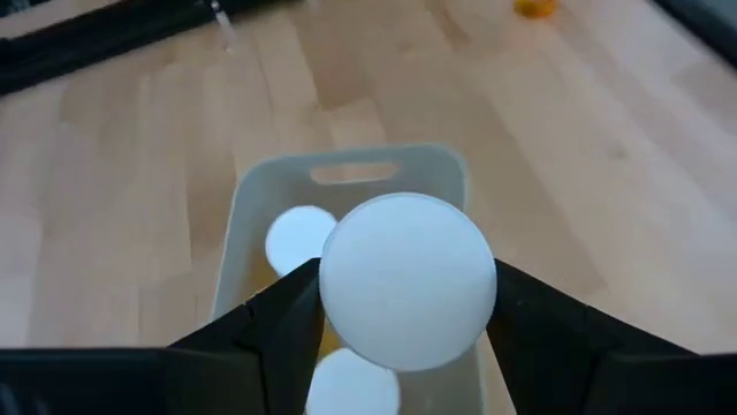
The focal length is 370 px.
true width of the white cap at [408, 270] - 4.2 centimeters
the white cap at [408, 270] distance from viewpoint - 9.0 centimeters
